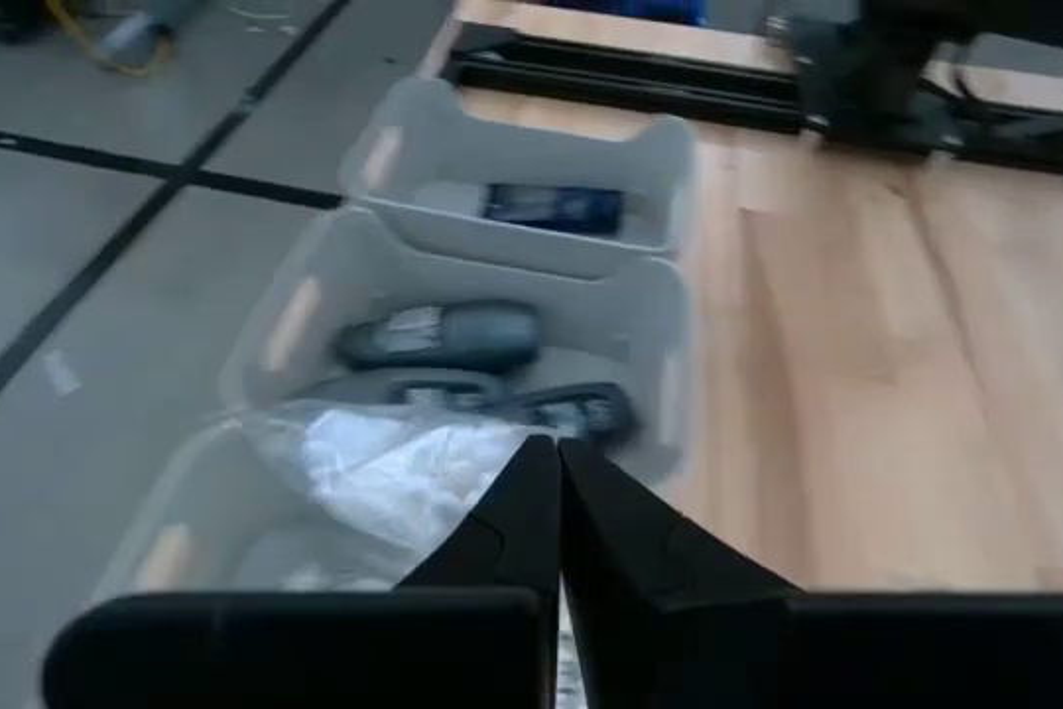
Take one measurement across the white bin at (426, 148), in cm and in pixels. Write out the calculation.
Actual span ≈ 20.2 cm
Edge pixels: (349, 153), (691, 207)
Span in pixels = √((691 - 349)² + (207 - 153)²) = 346 px
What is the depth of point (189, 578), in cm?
25.9
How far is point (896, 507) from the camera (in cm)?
33.4
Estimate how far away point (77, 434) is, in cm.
127.9
